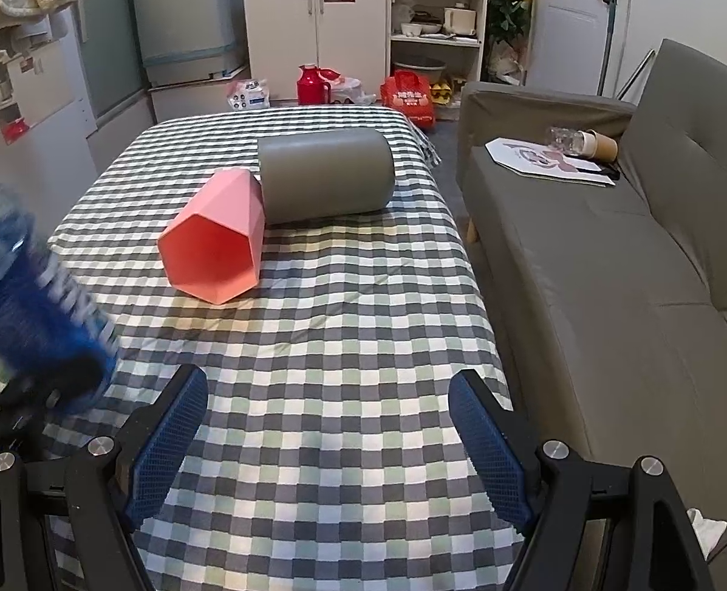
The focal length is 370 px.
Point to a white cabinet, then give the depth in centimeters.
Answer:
(318, 27), 146.4 centimeters

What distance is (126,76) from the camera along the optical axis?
1373 millimetres

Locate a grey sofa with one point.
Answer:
[664,258]

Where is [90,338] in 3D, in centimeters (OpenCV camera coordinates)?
(-12.5, 2.3, 13.9)

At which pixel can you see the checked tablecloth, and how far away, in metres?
(330,324), 0.229 metres

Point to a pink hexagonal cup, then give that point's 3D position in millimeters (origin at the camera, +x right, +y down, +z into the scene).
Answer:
[218,242], at (-88, -31, 214)

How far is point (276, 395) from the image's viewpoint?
19.7 centimetres

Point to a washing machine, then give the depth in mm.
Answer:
[191,8], 1263 mm

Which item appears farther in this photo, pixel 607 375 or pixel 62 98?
pixel 62 98

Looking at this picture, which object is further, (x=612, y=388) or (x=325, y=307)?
(x=612, y=388)

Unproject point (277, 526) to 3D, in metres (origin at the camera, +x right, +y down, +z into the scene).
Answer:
(-0.037, 0.108, 0.148)

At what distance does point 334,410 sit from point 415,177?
0.25 metres

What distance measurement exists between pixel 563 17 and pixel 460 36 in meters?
0.59

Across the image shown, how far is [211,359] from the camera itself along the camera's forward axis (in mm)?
211

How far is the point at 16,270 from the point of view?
0.331 ft

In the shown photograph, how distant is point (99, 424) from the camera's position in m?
0.17

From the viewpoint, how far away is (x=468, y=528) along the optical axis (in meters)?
0.15

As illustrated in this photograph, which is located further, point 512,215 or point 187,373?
point 512,215

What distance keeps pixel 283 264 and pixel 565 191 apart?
2.514 ft

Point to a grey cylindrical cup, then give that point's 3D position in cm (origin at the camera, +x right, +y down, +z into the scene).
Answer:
(327, 176), at (-2.6, -8.8, 26.5)

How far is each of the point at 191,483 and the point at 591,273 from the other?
66.7 cm

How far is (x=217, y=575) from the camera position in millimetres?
126

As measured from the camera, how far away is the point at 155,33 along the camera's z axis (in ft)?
4.37
